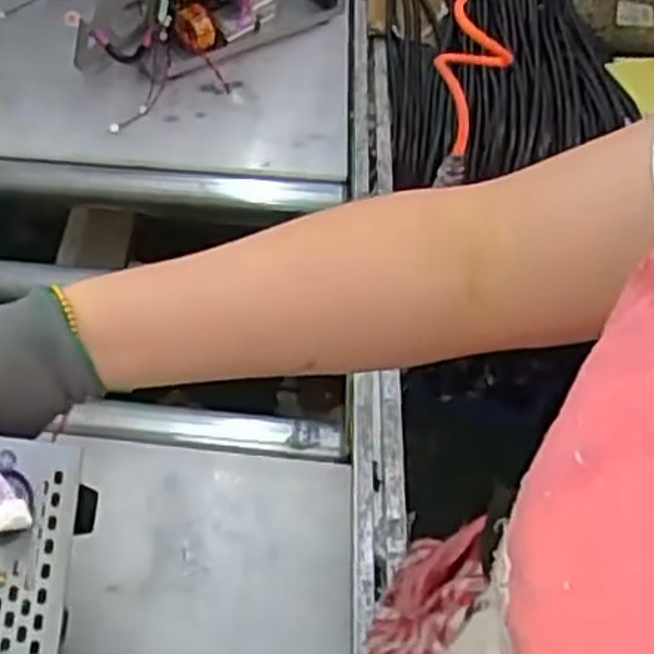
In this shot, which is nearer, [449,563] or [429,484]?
[449,563]

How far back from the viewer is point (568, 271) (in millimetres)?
403

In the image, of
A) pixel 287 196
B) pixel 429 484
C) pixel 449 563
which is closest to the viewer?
pixel 449 563

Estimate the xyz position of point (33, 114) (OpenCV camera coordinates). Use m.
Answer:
(-0.339, -0.244, 0.968)

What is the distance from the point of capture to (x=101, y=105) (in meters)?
0.977

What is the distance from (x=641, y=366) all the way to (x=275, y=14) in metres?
0.907

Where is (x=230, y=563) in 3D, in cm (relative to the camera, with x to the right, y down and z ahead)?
(-7.6, 17.4, 69.7)

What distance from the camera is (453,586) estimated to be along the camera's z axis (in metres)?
0.517

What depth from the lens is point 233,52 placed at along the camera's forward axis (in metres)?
1.044

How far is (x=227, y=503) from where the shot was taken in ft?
2.370

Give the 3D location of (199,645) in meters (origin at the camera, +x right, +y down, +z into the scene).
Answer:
(-0.093, 0.220, 0.653)

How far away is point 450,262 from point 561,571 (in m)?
0.180

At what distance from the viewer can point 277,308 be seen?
43.7cm

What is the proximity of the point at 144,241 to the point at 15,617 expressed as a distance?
0.789 meters

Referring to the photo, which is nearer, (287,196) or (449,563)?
(449,563)

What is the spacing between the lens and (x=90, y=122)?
960 mm

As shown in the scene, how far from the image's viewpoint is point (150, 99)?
0.997m

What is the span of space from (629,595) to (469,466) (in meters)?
0.562

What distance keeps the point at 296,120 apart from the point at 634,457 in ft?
2.622

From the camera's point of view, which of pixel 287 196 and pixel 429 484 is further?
pixel 287 196

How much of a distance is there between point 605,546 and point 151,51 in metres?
0.874

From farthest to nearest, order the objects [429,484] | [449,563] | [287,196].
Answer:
1. [287,196]
2. [429,484]
3. [449,563]

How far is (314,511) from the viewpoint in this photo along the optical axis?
72.7cm
